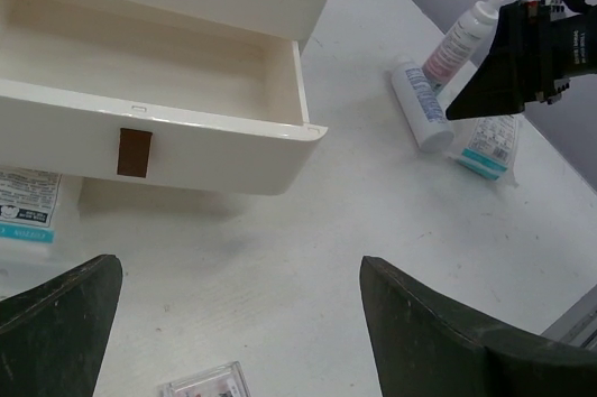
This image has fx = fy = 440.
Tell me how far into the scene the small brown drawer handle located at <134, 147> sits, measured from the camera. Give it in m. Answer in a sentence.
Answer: The small brown drawer handle located at <134, 147> sits 0.293 m from the camera.
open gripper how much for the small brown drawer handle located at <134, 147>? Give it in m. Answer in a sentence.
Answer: Width-wise, the small brown drawer handle located at <134, 147> comes in at 0.019 m.
